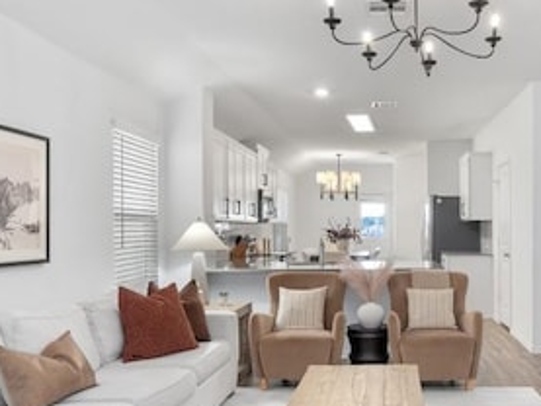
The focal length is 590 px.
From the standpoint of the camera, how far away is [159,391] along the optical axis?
3.17m

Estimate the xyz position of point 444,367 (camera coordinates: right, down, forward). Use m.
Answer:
(1.36, 1.29, 4.40)

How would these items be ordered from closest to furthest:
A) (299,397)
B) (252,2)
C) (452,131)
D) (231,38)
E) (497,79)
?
(299,397), (252,2), (231,38), (497,79), (452,131)

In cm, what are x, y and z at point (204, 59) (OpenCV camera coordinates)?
(-51, -120, 520)

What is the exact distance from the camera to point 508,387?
4.39 meters

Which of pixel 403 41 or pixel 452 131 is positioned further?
pixel 452 131

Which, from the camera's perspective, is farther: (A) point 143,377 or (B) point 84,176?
(B) point 84,176

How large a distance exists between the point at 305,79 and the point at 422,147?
16.4 feet

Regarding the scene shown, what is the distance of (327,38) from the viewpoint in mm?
4530

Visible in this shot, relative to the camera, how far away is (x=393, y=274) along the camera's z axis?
4.88 metres

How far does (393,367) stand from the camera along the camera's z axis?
11.7 feet

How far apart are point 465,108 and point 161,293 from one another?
14.7 feet

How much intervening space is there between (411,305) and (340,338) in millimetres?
657

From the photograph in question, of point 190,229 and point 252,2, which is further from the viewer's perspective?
point 190,229

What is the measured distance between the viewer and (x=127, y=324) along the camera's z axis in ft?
12.8

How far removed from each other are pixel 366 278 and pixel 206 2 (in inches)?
95.8

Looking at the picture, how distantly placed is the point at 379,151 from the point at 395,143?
44.4 inches

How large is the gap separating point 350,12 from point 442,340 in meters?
2.50

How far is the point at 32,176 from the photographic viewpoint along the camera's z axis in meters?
4.01

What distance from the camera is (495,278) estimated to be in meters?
7.59

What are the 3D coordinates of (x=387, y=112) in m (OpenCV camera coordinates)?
(1.47, -1.13, 7.21)

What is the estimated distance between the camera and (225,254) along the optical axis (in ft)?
23.4

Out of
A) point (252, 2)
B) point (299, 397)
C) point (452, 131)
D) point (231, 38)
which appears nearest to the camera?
point (299, 397)
